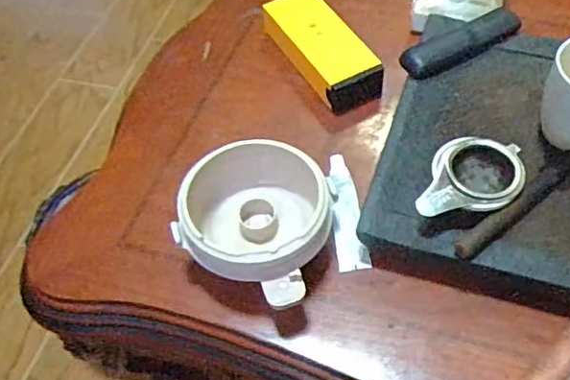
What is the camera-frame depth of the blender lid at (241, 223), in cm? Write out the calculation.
Opposite edges: (184, 175), (325, 245)
Real size across the line of sight ≈ 13.3 cm
Apparent size = √((325 - 184)² + (245 - 175)²) = 157 px
Focal length ≈ 570 px
Distance from the camera = focal length × real size / apparent size = 570 × 13.3 / 157 = 48.3 cm
